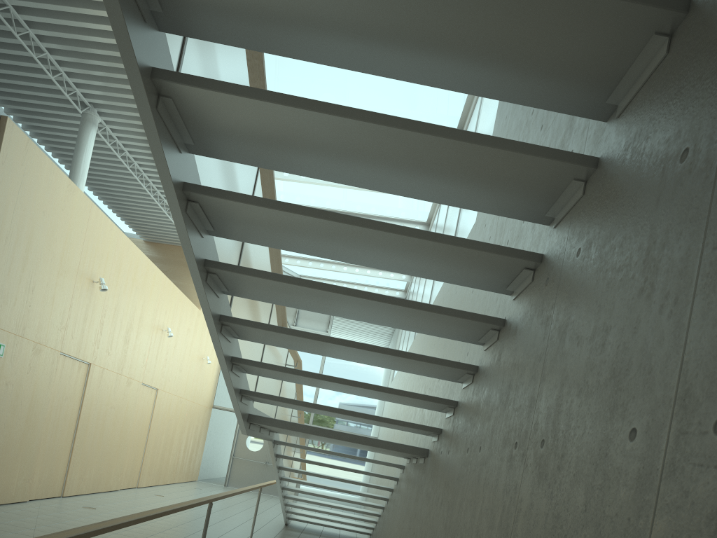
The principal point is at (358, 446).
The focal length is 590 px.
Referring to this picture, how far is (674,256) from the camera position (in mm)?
1318

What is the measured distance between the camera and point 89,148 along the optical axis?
787 centimetres

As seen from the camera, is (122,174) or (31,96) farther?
(122,174)

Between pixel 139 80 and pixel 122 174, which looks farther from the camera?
pixel 122 174

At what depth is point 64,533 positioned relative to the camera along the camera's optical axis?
233 centimetres

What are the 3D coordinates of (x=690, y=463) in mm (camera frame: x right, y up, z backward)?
(613, -30, -1100)

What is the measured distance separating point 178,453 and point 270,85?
28.6 feet

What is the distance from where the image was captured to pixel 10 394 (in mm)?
6997

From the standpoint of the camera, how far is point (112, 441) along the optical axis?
10.2 m

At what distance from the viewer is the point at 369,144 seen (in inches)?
83.1

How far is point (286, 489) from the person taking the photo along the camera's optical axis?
28.4 feet

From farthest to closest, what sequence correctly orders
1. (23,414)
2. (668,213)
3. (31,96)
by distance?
1. (31,96)
2. (23,414)
3. (668,213)

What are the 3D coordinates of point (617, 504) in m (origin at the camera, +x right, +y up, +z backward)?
(0.59, -0.13, -1.36)

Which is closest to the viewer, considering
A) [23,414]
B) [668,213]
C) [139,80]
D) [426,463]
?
[668,213]

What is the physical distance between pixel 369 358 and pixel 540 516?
2009 millimetres

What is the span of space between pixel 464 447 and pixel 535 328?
3.66 ft

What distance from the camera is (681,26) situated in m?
1.52

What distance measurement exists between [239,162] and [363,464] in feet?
47.2

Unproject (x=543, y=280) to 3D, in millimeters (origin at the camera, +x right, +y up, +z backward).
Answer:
(739, 665, -2374)

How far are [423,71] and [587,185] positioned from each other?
669 millimetres

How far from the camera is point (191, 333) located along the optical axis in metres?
13.4

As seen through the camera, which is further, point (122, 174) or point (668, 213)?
point (122, 174)

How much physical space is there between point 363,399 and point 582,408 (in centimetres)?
1511
